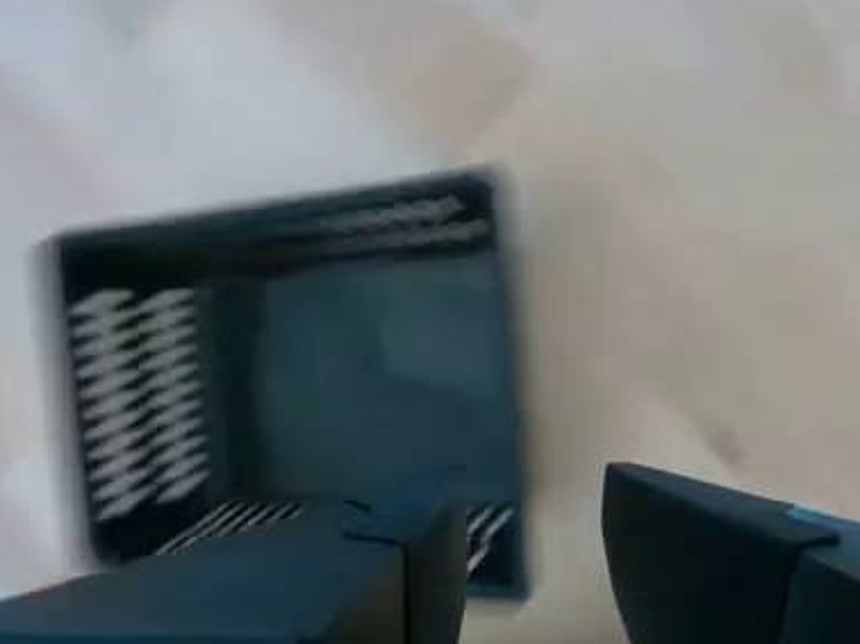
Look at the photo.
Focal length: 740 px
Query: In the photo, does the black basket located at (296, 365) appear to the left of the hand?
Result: yes
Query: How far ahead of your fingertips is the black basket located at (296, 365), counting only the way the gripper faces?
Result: 169 mm in the pointing direction.
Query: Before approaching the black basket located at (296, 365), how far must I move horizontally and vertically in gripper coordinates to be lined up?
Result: Shift 78 mm to the left and 39 mm down.
